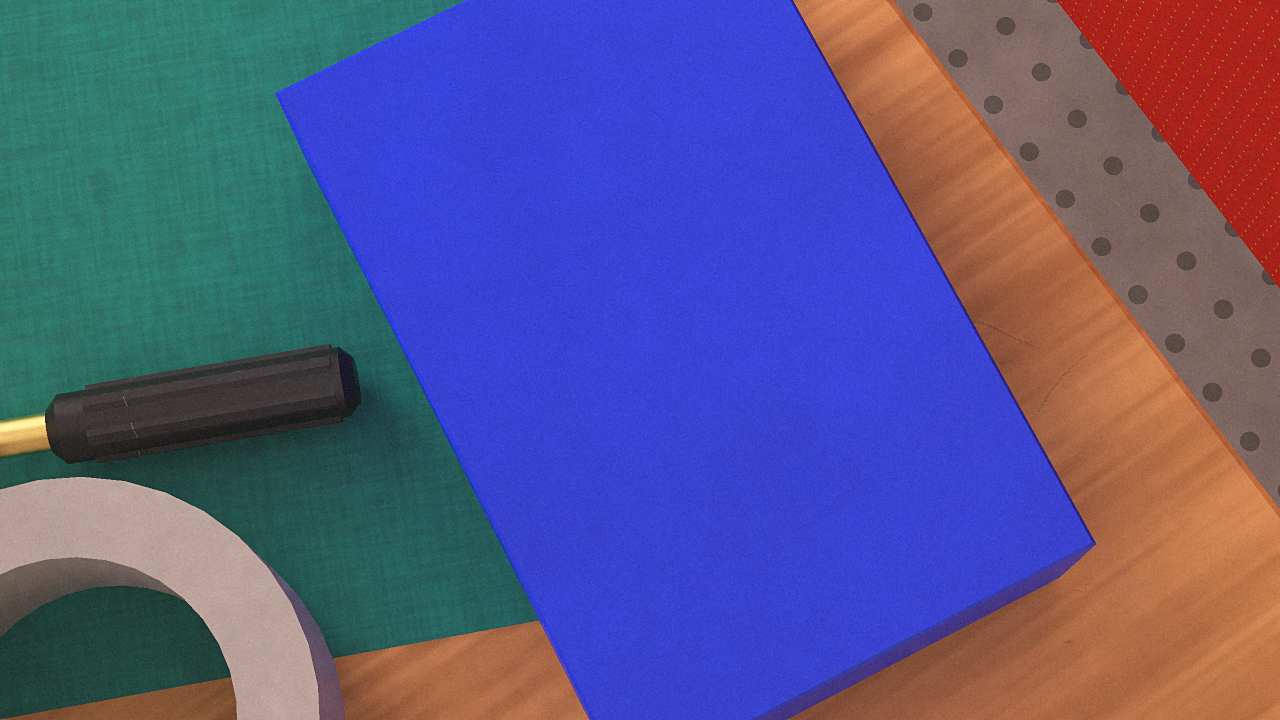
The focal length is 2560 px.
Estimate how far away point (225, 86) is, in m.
0.65
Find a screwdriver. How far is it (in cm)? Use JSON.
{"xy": [190, 407], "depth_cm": 61.4}
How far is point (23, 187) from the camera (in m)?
0.65
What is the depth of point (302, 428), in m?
0.62
